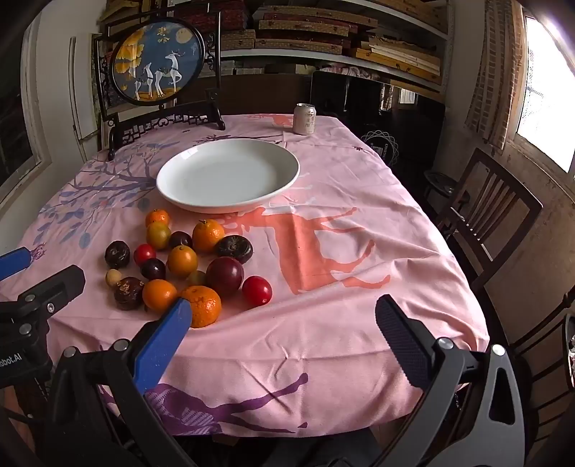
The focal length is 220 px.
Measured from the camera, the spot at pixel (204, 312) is 17.7 centimeters away.
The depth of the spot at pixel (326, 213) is 33.0 centimeters.
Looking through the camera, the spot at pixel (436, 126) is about 112.2 centimeters away.
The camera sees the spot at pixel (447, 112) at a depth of 108.2 centimeters.
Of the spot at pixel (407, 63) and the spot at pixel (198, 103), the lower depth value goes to the spot at pixel (198, 103).
